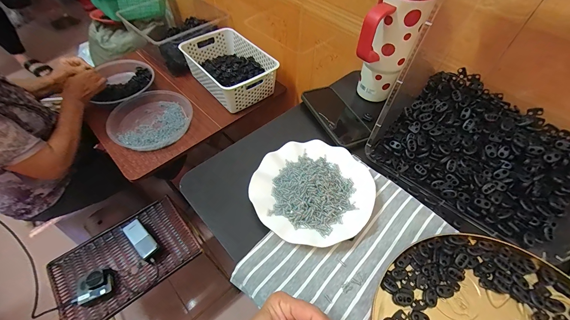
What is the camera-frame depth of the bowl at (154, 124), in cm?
77.6
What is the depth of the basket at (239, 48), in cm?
86.9
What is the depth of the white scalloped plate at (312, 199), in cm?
40.9
